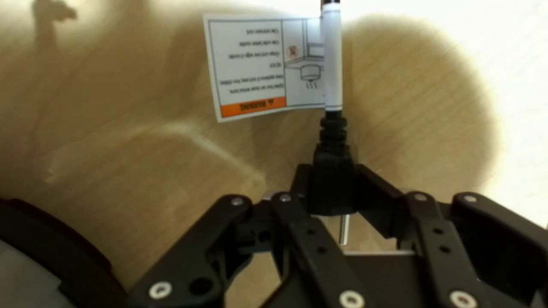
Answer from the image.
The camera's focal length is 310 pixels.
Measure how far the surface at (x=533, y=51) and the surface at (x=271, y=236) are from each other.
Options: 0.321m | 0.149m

0.149m

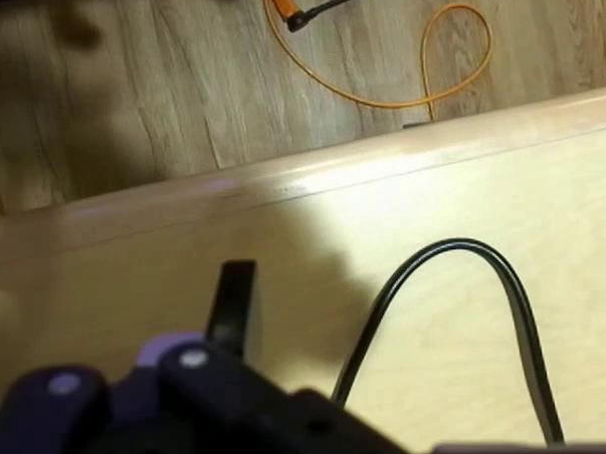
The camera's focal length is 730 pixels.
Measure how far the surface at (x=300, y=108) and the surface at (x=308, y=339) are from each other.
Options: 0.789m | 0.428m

0.789m

